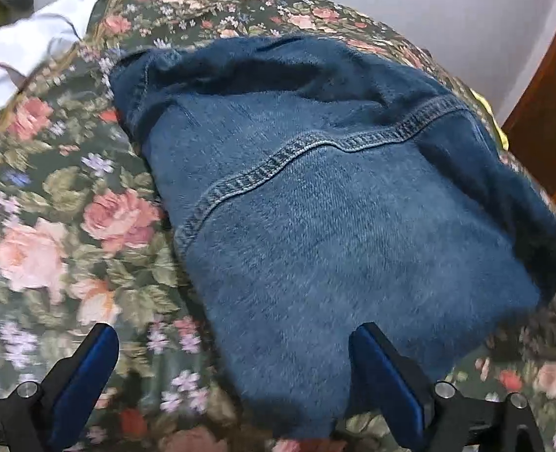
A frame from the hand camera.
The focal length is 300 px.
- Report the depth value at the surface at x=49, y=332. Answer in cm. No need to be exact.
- The depth is 13 centimetres.
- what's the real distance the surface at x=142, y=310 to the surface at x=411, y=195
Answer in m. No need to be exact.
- roughly 0.17 metres
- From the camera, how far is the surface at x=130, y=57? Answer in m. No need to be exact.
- About 0.23 metres.
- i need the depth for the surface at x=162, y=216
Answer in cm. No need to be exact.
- Close to 23 centimetres.
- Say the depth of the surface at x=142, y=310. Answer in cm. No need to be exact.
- The camera is 18 centimetres from the surface at x=142, y=310.
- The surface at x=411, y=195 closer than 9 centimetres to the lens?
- No
